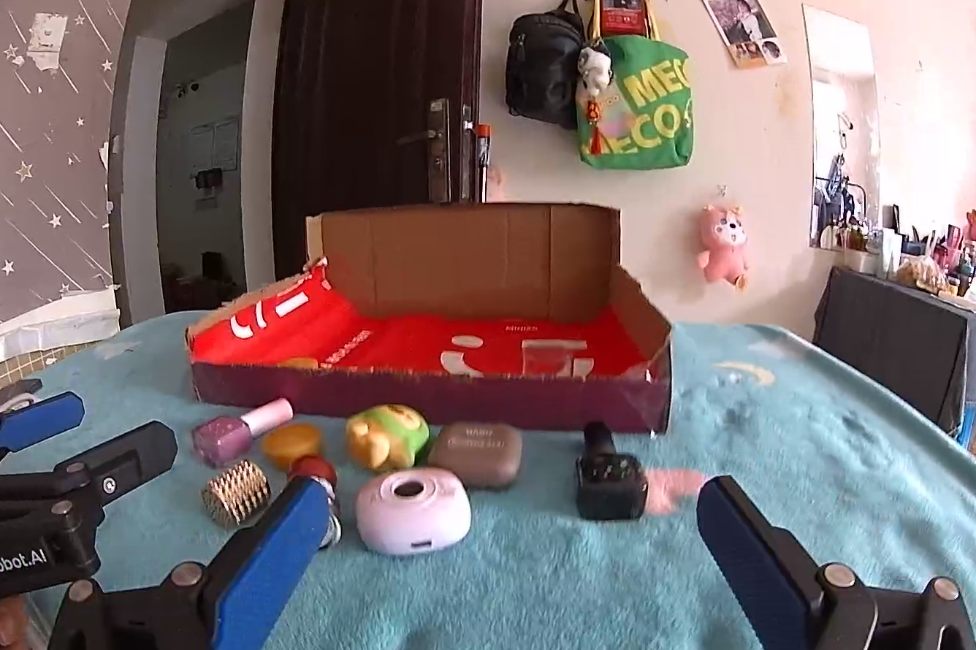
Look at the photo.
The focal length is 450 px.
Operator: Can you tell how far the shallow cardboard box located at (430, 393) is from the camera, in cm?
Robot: 27.1 cm
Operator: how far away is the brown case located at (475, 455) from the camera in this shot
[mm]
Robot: 226 mm
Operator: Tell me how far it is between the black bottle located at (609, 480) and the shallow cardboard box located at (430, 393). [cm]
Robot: 12.4 cm
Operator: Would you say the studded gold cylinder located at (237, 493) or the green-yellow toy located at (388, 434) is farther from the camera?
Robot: the green-yellow toy
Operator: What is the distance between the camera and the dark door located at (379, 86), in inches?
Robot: 40.2 in
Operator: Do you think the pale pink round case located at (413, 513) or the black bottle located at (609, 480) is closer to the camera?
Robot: the pale pink round case
